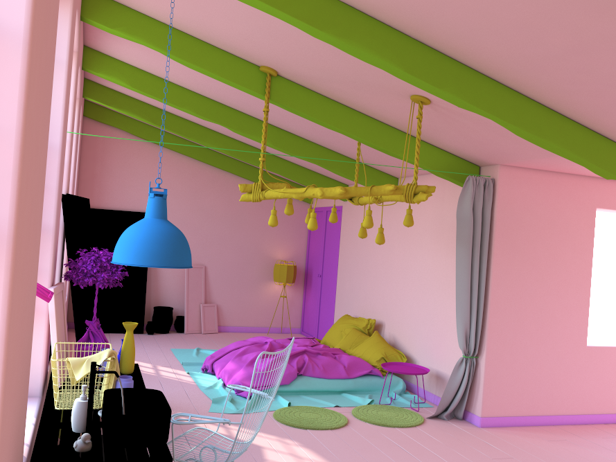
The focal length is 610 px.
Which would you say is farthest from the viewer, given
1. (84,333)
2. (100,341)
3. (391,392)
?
(391,392)

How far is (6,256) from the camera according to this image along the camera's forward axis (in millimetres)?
1802

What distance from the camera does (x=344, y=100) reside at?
647 centimetres

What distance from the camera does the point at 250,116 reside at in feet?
27.2

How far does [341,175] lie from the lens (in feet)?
29.0

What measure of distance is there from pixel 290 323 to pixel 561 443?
21.9 ft

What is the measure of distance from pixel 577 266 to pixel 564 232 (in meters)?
0.44

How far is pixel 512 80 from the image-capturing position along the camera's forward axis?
15.6ft

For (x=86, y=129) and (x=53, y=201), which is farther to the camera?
(x=86, y=129)

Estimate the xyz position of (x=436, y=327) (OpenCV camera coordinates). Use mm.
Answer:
(1632, 1221, 7817)

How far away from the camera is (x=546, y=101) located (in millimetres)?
4924

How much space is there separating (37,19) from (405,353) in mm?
7310

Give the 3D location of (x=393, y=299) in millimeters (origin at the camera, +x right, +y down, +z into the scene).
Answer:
(1244, 995, 8929)

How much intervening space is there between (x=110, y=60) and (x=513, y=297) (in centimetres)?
565

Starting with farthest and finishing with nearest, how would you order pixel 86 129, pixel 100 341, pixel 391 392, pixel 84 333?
pixel 86 129 → pixel 391 392 → pixel 84 333 → pixel 100 341

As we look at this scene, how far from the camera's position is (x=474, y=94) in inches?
188

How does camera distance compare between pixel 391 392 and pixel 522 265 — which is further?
pixel 391 392

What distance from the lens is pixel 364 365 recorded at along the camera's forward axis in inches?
322

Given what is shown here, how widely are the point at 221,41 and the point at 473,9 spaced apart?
2.78 m

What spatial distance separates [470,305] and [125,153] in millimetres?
7165

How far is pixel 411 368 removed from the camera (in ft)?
25.2

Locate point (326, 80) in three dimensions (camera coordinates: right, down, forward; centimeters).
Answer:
(18, -148, 605)

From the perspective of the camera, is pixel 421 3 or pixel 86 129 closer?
pixel 421 3
